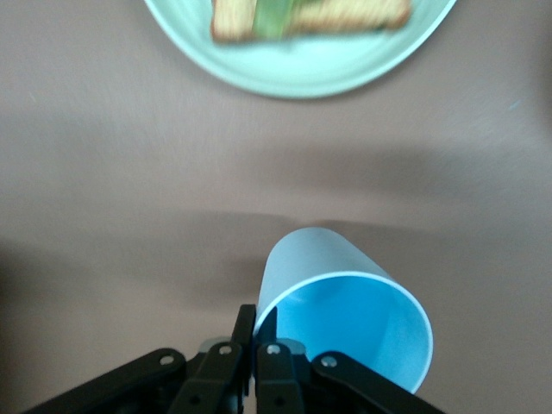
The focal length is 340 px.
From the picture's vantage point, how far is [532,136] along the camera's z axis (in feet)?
0.728

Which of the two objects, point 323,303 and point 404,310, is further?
point 323,303

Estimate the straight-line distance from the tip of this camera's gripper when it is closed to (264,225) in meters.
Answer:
0.094

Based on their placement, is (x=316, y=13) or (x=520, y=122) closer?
(x=316, y=13)

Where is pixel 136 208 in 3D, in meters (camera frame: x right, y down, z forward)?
(-0.104, -0.002, 0.243)

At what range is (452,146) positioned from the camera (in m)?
0.225

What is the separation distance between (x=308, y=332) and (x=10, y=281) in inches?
9.28

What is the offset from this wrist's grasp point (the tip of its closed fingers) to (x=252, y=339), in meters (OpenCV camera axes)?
(0.000, -0.010, -0.030)

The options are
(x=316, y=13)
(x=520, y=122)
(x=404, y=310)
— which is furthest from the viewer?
(x=520, y=122)

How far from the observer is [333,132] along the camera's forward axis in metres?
0.226

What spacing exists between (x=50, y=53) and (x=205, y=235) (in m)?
0.161

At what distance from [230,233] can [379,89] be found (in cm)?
14.2

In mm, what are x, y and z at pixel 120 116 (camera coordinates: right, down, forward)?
(-109, -65, 229)

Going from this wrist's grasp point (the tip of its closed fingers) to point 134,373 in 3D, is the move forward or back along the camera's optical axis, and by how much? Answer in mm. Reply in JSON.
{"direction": "back", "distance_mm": 61}

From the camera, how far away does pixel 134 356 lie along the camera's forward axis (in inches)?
10.65

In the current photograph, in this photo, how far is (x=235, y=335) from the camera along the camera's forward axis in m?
0.131

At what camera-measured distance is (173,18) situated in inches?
7.69

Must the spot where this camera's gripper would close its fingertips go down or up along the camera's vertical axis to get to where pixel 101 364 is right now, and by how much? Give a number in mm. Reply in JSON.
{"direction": "down", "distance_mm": 65}

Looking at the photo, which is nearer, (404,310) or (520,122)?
(404,310)

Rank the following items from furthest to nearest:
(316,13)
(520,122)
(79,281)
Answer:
(79,281) > (520,122) > (316,13)

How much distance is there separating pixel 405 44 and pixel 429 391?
25.7cm

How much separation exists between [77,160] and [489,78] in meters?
0.286

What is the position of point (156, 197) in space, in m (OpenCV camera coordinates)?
(-0.088, -0.009, 0.241)

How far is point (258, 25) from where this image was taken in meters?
0.182

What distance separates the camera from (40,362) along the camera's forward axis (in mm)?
275

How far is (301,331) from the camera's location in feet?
0.666

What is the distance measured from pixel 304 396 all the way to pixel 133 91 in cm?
21.3
